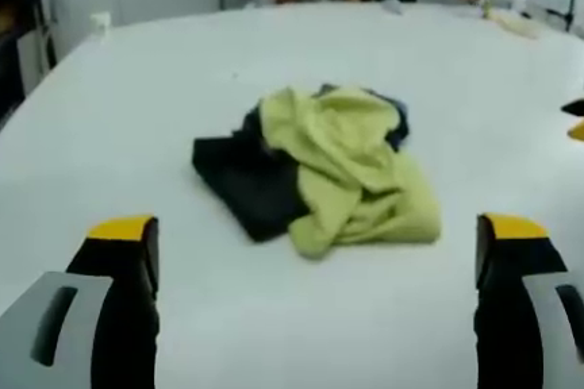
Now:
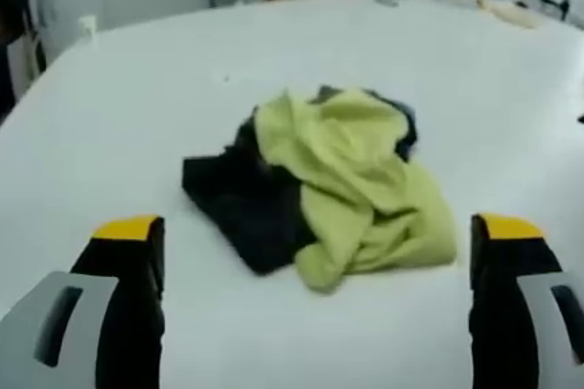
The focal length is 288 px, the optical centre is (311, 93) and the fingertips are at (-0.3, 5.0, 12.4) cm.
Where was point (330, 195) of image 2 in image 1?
[324, 175]
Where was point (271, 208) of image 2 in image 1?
[270, 184]
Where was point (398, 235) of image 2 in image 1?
[384, 212]
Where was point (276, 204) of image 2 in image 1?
[275, 181]
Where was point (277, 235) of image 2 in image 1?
[275, 207]
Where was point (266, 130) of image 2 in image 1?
[269, 118]
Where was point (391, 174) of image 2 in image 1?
[379, 159]
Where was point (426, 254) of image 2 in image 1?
[409, 230]
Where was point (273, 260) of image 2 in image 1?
[269, 228]
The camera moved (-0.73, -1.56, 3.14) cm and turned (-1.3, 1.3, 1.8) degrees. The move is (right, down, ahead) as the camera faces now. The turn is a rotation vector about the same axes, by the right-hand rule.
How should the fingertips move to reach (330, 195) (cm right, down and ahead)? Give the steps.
Match in image 1: (324, 175)
Lens distortion: too large to triangulate
Estimated depth ≈ 23.3 cm
Right of the camera ≈ 1.6 cm
Down from the camera ≈ 8.6 cm
From the fingertips = (right, down, depth) − fingertips = (1.6, 8.6, 23.3) − (-0.3, 5.0, 12.4) = (1.9, 3.6, 10.9) cm
Between the fingers? no
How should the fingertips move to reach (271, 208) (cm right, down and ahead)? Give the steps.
Match in image 1: (270, 184)
Lens distortion: too large to triangulate
Estimated depth ≈ 22.1 cm
Right of the camera ≈ -3.3 cm
Down from the camera ≈ 9.5 cm
From the fingertips = (right, down, depth) − fingertips = (-3.3, 9.5, 22.1) − (-0.3, 5.0, 12.4) = (-3.0, 4.5, 9.7) cm
Between the fingers? no
